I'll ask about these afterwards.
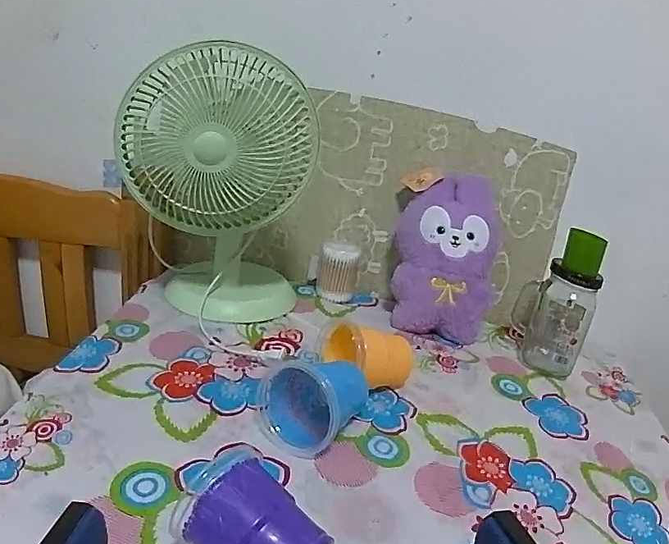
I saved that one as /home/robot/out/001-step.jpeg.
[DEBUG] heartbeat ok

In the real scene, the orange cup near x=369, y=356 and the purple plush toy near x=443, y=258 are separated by 8.7 inches, point to point.
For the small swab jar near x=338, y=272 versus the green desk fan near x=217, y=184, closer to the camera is the green desk fan.
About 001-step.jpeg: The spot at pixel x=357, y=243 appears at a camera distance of 29.0 inches.
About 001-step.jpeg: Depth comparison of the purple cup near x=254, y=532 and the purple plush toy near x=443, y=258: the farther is the purple plush toy.
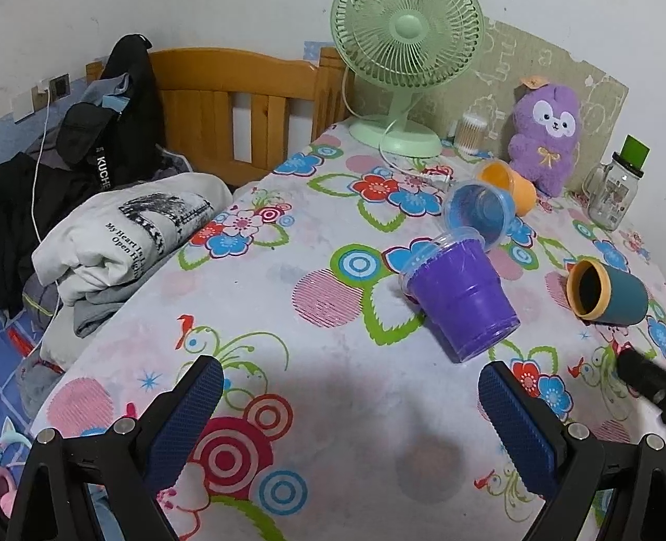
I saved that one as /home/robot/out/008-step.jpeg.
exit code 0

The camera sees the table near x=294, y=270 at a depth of 10.9 inches.
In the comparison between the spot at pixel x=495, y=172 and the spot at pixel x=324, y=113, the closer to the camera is the spot at pixel x=495, y=172.
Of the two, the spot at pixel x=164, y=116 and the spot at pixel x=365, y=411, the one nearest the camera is the spot at pixel x=365, y=411.
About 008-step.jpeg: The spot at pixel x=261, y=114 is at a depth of 26.8 inches.
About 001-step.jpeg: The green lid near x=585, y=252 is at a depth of 22.4 inches.
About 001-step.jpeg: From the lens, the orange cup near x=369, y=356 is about 18.3 inches away.
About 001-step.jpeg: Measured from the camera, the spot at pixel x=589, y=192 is 26.7 inches away.
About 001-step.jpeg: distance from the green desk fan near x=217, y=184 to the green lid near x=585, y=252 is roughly 17.1 inches
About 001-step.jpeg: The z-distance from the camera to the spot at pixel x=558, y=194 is 27.0 inches.
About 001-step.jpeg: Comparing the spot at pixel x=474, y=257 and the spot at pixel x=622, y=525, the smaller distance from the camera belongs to the spot at pixel x=622, y=525.
